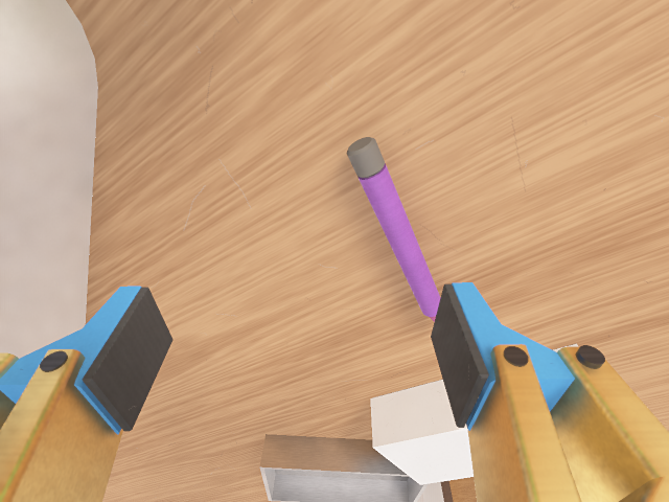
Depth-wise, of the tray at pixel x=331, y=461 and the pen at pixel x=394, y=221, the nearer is the pen.
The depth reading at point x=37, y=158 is 9.5 centimetres.
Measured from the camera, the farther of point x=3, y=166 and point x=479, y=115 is point x=479, y=115.
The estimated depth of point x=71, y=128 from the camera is 10.5 centimetres.
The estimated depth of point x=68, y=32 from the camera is 9.4 centimetres.
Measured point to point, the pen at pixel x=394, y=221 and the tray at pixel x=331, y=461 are 21.9 centimetres apart.
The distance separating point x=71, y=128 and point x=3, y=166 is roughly 2.7 centimetres.
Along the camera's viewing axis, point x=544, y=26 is 9.6 centimetres out.
